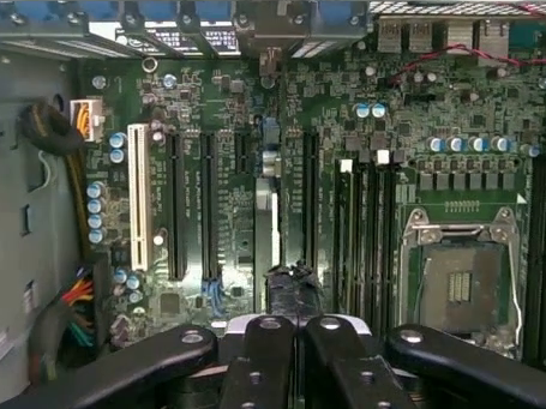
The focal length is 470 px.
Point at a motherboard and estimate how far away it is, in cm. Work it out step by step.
Location: (371, 162)
Endpoints: (88, 177), (532, 188)
Apparent size = sqrt((532 - 88)^2 + (188 - 177)^2) = 444 px
True size ≈ 27.3 cm
Distance = focal length * true size / apparent size = 470 * 27.3 / 444 = 28.9 cm
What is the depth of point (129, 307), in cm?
29.1
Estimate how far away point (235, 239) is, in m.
0.29
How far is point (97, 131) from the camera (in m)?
0.27
